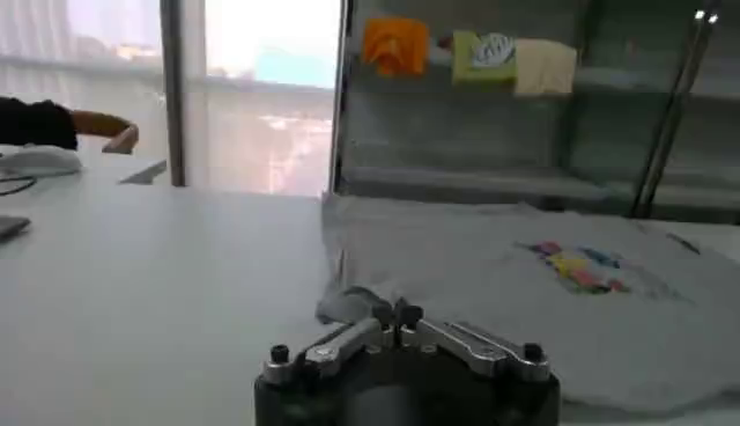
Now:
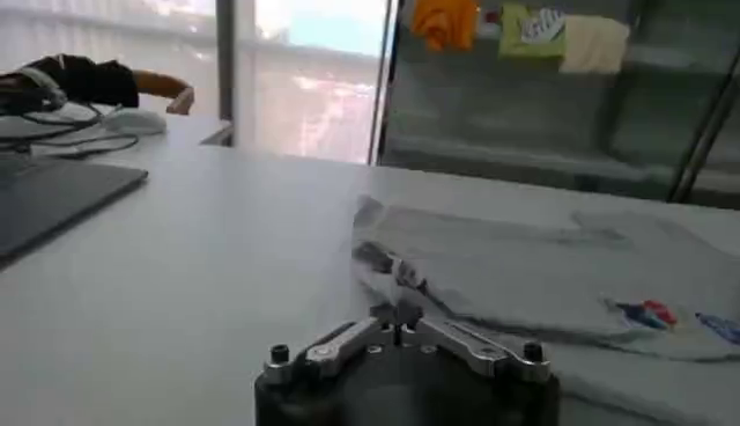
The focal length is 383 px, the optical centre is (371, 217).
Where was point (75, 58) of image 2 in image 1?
[4, 99]
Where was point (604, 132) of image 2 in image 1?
[562, 153]
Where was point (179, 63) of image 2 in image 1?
[125, 101]
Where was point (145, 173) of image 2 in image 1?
[24, 221]
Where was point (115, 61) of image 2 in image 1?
[49, 101]
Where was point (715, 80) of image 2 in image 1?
[661, 98]
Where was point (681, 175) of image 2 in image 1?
[640, 191]
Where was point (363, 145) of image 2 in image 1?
[325, 177]
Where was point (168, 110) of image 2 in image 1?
[105, 150]
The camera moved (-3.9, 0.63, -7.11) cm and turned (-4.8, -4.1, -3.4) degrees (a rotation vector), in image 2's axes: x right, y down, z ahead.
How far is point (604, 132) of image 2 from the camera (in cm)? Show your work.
Match in image 1: (562, 153)
Lens distortion: small
With the camera's turn undone = (562, 153) rotated by (4.8, 4.1, 3.4) degrees = (606, 129)
Shift in y = 129 - 132 = -3 px, too small to triangulate
Depth by eye: about 155.2 cm
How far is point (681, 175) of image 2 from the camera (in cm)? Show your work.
Match in image 1: (640, 191)
Lens distortion: small
With the camera's turn undone = (640, 191) rotated by (4.8, 4.1, 3.4) degrees = (688, 174)
Shift in x = 688 - 681 = 7 px, too small to triangulate
Depth by eye: about 118.1 cm
